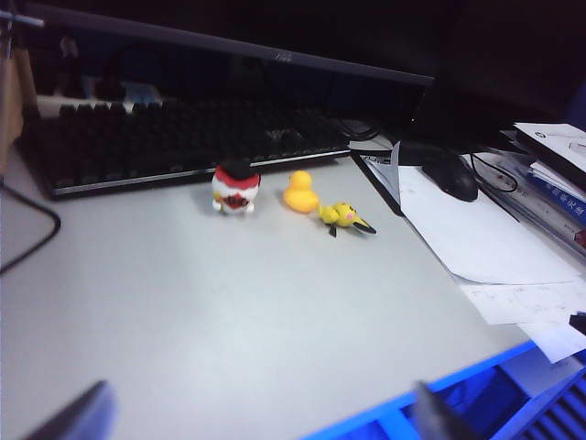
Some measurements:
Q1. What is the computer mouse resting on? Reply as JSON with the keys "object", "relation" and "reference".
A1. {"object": "computer mouse", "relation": "on", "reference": "papers"}

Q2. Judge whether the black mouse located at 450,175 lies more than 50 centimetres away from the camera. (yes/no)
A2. Yes

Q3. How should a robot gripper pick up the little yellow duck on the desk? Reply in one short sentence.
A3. Close the fingers gently around its body and lift straight up.

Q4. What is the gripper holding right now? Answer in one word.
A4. Nothing

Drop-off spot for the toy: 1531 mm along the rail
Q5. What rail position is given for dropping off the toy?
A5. 1531 mm

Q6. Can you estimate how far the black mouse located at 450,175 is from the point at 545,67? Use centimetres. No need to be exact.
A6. 33 centimetres

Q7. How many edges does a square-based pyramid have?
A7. Eight edges

